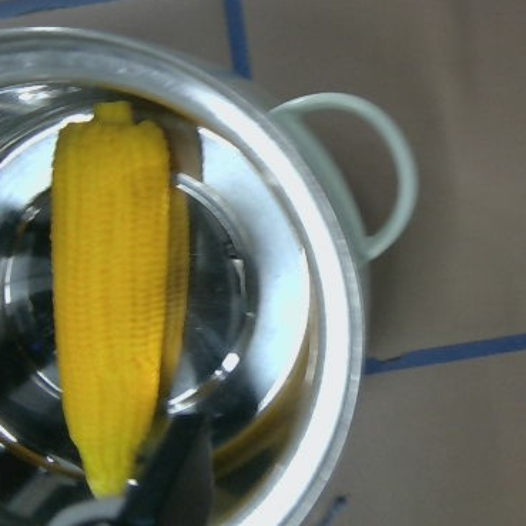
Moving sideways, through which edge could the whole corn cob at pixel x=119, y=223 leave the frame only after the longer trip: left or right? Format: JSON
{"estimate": "right"}
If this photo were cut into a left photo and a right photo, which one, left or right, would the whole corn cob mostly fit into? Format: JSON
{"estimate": "left"}
